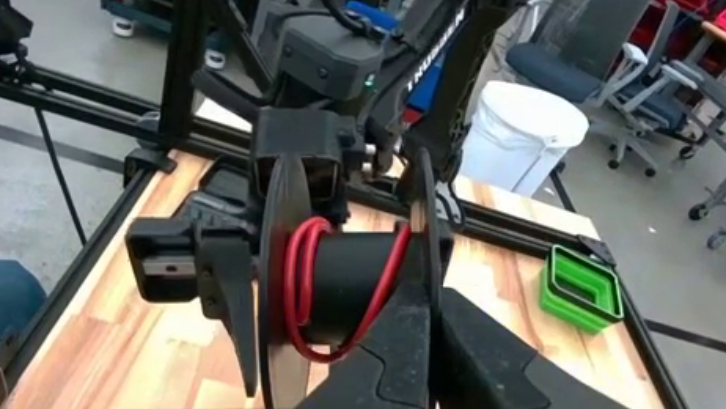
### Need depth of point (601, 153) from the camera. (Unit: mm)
3537 millimeters.

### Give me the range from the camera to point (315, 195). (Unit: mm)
300 millimeters.

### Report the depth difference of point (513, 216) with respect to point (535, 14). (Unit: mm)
-2314 millimeters.

